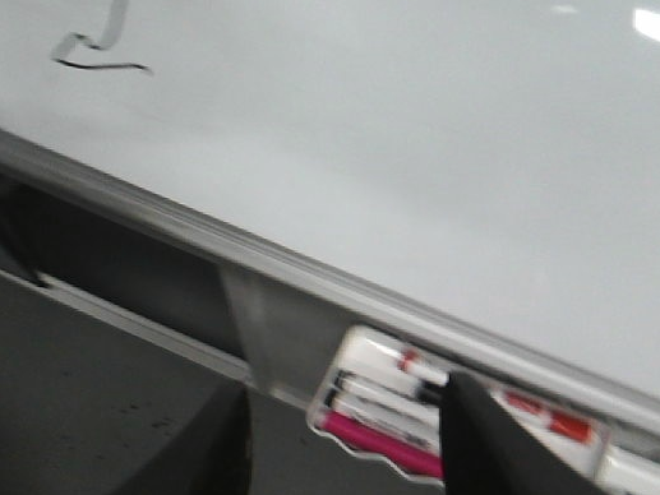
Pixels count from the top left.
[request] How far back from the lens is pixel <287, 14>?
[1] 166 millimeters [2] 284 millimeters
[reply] [2] 284 millimeters
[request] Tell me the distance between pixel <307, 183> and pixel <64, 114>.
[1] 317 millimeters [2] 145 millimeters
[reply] [2] 145 millimeters
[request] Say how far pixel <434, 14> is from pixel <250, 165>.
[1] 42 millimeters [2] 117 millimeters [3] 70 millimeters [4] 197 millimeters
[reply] [2] 117 millimeters
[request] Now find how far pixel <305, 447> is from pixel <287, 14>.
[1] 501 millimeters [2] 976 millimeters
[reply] [2] 976 millimeters
